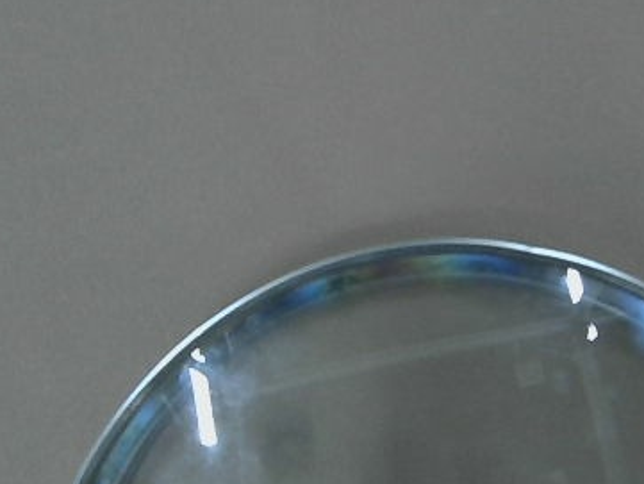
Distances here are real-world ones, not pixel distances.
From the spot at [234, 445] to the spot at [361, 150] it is 7 centimeters.
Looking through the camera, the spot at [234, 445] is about 18 centimeters away.
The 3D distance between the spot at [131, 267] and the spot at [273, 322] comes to 3 centimeters.
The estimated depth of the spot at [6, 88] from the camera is 19 centimeters.
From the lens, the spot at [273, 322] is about 18 centimeters away.
